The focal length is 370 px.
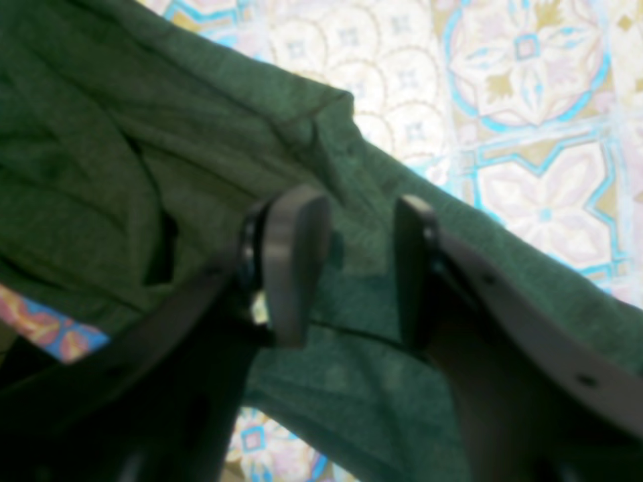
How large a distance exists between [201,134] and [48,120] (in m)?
0.079

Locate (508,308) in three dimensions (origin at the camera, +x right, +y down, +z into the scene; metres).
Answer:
(0.036, 0.013, 0.068)

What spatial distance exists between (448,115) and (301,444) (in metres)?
0.200

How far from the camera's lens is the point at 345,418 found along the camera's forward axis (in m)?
0.196

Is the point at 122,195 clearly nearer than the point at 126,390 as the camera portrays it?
No

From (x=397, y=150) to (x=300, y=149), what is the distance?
0.052 metres

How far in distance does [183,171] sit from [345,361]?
0.441ft

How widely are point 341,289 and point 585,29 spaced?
187mm

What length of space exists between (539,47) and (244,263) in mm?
196

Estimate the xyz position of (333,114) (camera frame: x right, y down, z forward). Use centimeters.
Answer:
(0.6, -6.7, 19.3)

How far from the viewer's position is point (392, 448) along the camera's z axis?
196 millimetres

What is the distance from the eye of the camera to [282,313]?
0.091 m

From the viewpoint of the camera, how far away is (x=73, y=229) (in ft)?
0.678

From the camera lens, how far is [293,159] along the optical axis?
199 mm

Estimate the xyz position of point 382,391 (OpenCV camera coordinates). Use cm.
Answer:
(3.3, 8.1, 19.5)

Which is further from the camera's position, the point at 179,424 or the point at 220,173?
the point at 220,173

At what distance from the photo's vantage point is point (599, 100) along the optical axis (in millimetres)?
184

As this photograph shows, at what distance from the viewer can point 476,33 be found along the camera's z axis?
0.188m

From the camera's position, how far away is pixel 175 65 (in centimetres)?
19.9

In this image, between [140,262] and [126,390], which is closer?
[126,390]

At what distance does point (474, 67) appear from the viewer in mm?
189
